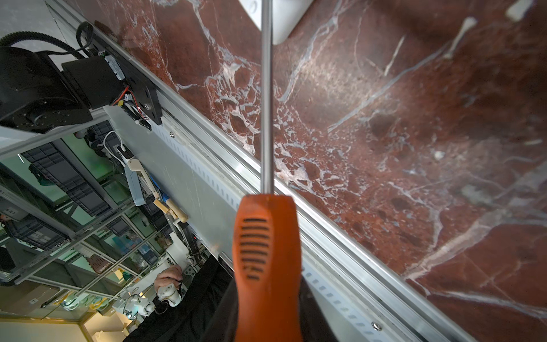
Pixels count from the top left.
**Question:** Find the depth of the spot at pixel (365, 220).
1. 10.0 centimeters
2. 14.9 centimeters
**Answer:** 2.

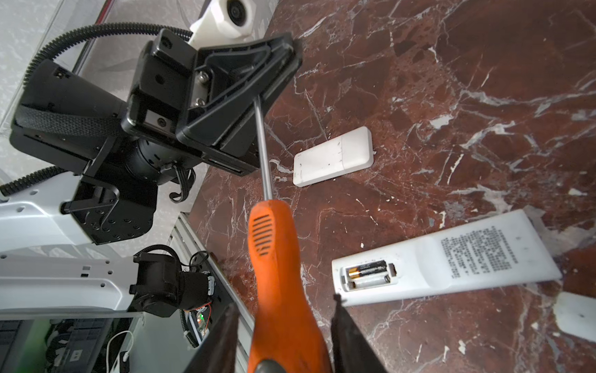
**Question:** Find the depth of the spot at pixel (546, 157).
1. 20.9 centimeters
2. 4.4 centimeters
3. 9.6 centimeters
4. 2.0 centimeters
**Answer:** 1.

